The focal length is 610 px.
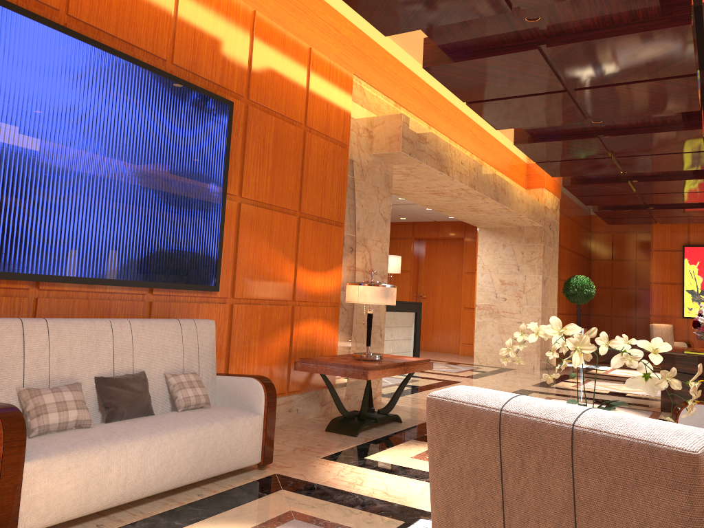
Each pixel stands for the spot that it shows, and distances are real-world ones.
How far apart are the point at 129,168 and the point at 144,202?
0.24m

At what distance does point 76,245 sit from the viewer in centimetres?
354

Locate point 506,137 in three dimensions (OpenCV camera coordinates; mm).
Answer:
(2771, -1827, 10937)

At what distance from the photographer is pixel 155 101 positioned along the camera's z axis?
159 inches

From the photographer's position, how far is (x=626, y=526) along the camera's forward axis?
3.10ft

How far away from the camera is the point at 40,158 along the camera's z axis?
11.0 ft

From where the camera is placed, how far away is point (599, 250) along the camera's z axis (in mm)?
17691

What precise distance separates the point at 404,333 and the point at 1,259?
27.7ft

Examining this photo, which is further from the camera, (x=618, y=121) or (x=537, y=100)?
(x=618, y=121)

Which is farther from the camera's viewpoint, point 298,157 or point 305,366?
point 298,157

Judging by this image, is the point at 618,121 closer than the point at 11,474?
No

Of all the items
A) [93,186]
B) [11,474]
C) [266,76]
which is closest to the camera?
[11,474]

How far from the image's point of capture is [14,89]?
10.6 ft

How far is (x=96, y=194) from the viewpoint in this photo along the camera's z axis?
12.0ft

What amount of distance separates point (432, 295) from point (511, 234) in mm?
3164

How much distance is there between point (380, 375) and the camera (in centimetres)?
496

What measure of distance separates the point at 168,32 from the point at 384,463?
3.35m

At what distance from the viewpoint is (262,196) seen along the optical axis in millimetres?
5055

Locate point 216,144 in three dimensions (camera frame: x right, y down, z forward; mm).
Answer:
(-1003, -704, 4521)

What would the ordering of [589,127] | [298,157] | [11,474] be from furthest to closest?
[589,127] → [298,157] → [11,474]

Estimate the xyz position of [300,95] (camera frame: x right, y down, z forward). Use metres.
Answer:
(-0.47, -1.30, 5.51)

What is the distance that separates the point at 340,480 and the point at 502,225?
8.88 metres

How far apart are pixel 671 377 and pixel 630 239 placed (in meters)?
16.3
